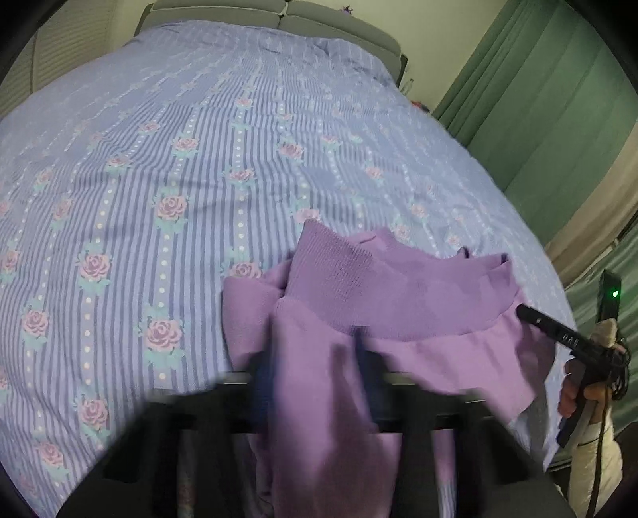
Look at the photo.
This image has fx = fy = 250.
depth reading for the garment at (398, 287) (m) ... 0.17
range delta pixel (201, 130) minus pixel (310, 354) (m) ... 0.08
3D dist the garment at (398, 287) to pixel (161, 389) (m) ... 0.16
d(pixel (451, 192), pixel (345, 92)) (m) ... 0.33
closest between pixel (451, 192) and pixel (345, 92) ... pixel (451, 192)
